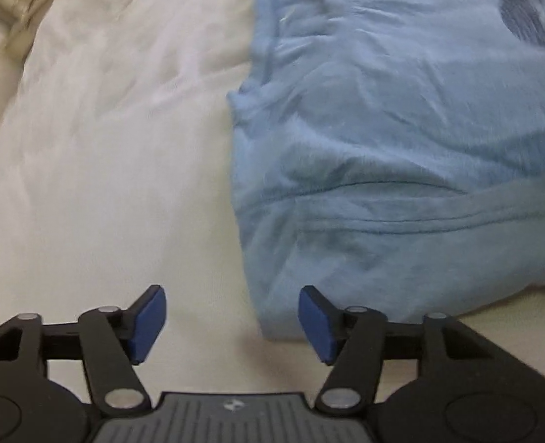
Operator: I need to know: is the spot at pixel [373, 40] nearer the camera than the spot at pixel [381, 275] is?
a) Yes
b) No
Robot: b
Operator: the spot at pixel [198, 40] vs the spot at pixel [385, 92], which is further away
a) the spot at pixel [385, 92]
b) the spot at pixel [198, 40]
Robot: b
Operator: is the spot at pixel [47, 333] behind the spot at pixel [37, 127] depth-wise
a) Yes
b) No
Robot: b
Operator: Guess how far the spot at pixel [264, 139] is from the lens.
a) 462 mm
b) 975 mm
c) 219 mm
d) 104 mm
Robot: c
